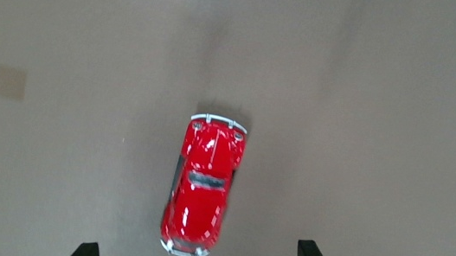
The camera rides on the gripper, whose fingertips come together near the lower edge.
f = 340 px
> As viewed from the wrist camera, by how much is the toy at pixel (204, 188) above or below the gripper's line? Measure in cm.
That's 0.8 cm up, gripper frame.
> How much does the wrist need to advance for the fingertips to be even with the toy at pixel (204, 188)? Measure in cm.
7.7 cm along the approach axis.
